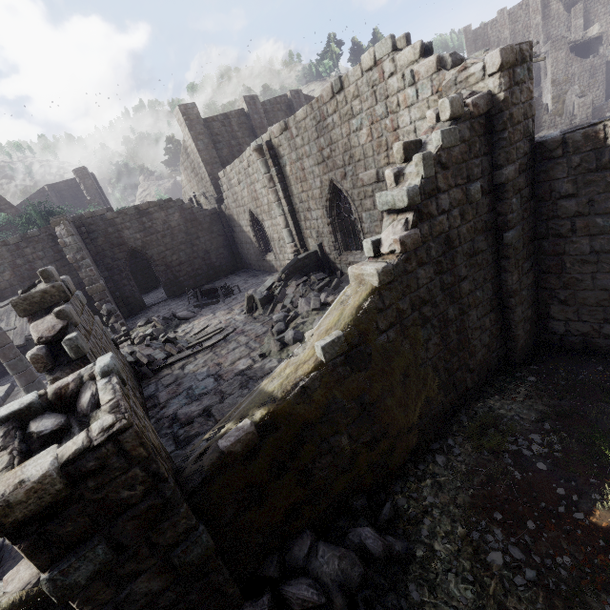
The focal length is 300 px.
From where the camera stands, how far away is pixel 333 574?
467cm

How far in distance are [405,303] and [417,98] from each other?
18.5 feet

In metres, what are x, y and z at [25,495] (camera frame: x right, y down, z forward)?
(-2.63, 1.79, 2.87)

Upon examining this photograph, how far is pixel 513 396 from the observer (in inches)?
302

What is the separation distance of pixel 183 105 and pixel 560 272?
76.5ft

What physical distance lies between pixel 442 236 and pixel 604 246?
13.7ft

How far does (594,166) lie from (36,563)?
36.7 ft

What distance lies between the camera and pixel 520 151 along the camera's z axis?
689 centimetres

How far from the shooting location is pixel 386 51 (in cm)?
791

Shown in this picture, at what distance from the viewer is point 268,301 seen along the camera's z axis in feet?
43.1

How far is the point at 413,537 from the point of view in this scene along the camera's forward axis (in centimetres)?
545

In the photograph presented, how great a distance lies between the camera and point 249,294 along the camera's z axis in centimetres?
1300

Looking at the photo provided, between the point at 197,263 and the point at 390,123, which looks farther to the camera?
the point at 197,263

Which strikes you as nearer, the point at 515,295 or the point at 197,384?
the point at 515,295

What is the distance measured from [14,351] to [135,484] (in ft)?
35.3

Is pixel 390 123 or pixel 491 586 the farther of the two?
pixel 390 123

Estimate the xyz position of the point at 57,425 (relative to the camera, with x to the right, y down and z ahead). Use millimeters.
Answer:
(-2898, 1413, 3574)

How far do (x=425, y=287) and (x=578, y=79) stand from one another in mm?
60692

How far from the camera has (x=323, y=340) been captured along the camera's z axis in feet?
17.3

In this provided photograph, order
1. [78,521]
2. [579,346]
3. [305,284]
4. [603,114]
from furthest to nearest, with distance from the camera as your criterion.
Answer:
[603,114], [305,284], [579,346], [78,521]

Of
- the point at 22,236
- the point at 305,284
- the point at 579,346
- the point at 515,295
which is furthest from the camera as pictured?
the point at 22,236

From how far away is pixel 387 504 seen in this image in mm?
5766

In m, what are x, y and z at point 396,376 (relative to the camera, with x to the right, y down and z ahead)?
(1.88, 1.47, 6.22)
